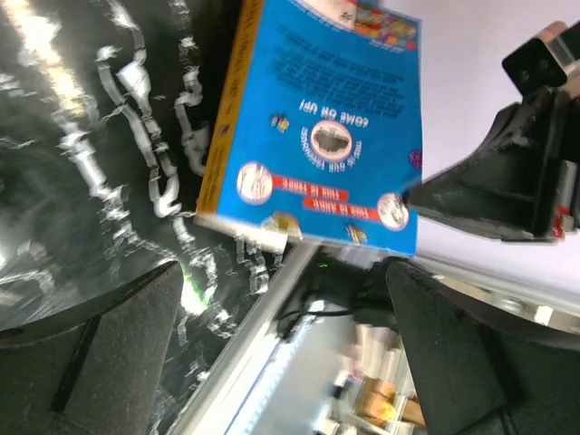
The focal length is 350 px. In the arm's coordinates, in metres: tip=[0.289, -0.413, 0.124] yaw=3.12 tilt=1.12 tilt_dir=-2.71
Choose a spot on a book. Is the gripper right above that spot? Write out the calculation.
Book: pixel (317, 149)
Where the gripper would land: (111, 210)
Error right in the picture ≈ 0.089 m
Error up in the picture ≈ 0.026 m
Picture right, in the arm's axes = (cos(yaw), sin(yaw)) = (cos(3.12), sin(3.12)) = (-1.000, 0.022)
Picture up, in the arm's axes = (-sin(yaw), cos(yaw)) = (-0.022, -1.000)
Move = error right × picture right + error up × picture up = 0.089 × (-1.000, 0.022) + 0.026 × (-0.022, -1.000) = (-0.090, -0.024) m
Goal = tip + move = (0.289, -0.413) + (-0.090, -0.024) = (0.199, -0.437) m
Distance to move = √((-0.090)² + (-0.024)²) = 0.093 m
Lined up (within 0.02 m)? 0.093 ≥ 0.02, so no
